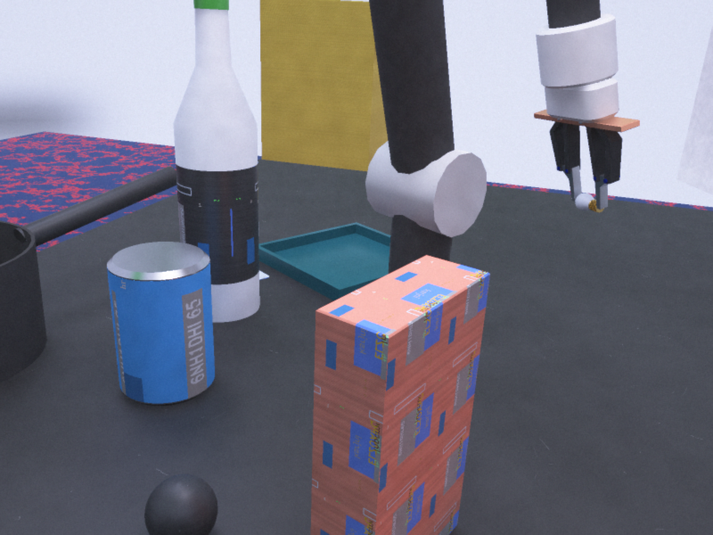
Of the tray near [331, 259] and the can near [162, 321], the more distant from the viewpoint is the tray.
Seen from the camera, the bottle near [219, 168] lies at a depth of 562 mm.
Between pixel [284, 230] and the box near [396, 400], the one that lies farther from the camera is pixel [284, 230].
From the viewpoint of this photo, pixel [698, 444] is 467 mm away.
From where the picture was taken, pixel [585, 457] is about 447 mm away.
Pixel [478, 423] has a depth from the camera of 480 mm.
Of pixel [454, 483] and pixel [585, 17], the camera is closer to pixel [454, 483].
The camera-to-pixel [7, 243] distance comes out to 581 mm.
